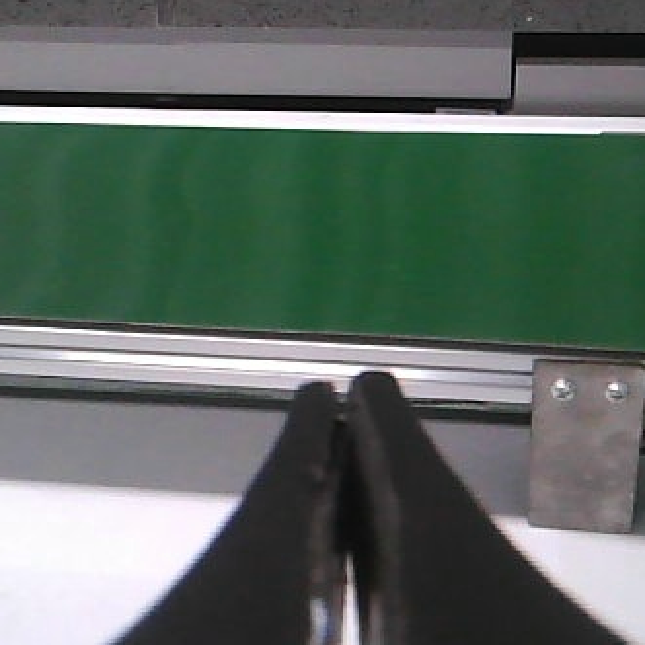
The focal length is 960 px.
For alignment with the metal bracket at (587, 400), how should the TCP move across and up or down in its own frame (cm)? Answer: right by 7.1 centimeters; down by 9.1 centimeters
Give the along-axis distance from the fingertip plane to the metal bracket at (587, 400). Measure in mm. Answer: 152 millimeters
